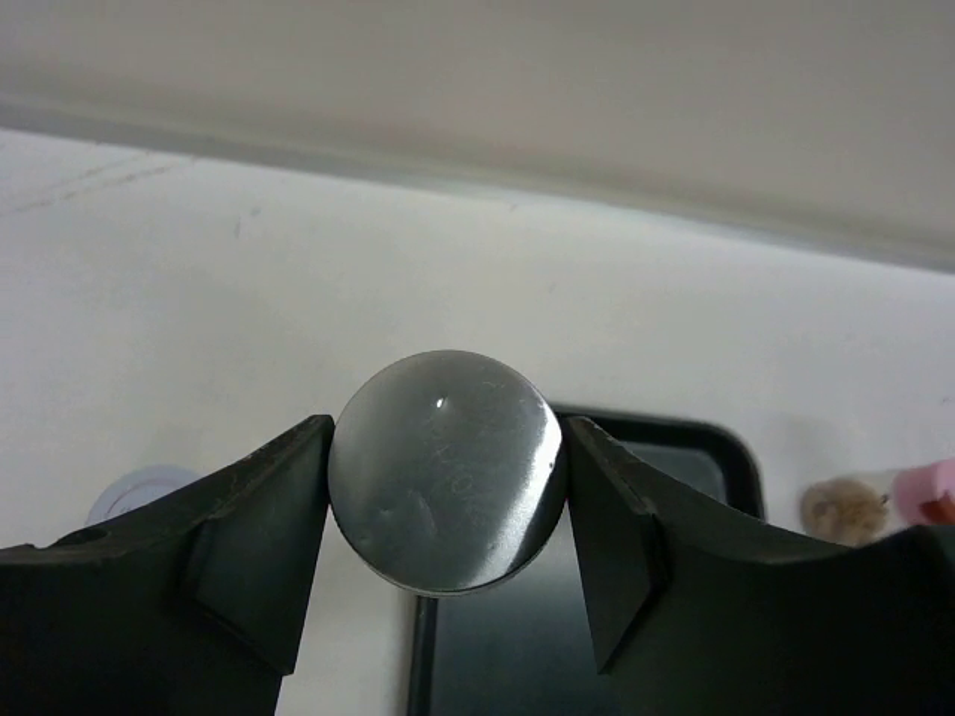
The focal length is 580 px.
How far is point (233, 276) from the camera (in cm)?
44.0
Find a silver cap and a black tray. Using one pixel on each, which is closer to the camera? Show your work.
Silver cap: pixel (449, 481), depth: about 13.5 cm
Black tray: pixel (502, 649), depth: about 36.8 cm
Compare the depths: 13.5 < 36.8
Closer to the camera: silver cap
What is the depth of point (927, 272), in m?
0.566
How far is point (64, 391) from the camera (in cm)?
38.7
